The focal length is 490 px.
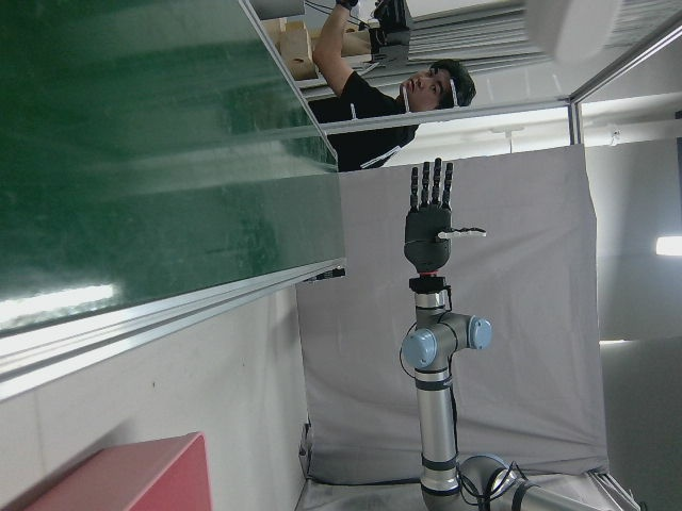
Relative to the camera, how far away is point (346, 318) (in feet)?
5.218

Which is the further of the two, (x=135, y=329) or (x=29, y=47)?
(x=135, y=329)

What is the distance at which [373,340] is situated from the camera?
158.1 centimetres

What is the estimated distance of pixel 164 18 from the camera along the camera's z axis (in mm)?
294

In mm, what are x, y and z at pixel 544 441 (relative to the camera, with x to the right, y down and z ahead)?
(627, 580, 1530)

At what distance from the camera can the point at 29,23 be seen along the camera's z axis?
0.177 meters

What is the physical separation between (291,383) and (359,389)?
26.7 cm

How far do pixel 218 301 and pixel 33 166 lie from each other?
0.182 meters

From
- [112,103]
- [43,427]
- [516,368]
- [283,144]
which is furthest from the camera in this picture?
[516,368]

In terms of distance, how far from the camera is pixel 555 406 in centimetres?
152.5

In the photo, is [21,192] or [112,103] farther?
[112,103]

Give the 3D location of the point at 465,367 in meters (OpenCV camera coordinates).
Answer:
(0.387, 0.356, 1.553)

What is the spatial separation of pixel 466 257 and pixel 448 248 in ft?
1.243

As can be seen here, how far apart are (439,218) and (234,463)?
0.698 meters

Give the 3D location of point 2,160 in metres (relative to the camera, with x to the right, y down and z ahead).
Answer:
(-0.111, -0.031, 0.160)

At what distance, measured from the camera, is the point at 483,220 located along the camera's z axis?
1550mm

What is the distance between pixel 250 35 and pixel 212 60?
14.4cm

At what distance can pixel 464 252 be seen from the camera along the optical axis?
155.8 cm

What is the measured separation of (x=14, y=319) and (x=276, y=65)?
520mm

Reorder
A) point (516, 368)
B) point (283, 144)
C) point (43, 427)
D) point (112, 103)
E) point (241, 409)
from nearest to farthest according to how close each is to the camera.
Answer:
point (112, 103)
point (43, 427)
point (283, 144)
point (241, 409)
point (516, 368)

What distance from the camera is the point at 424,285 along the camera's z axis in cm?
118.9

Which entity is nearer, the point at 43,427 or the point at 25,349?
the point at 25,349

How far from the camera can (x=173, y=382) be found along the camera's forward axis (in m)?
0.695
